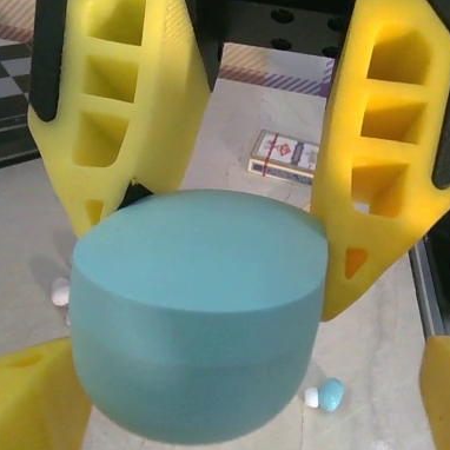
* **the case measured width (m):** 0.035
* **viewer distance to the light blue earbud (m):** 0.299
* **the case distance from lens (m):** 0.056
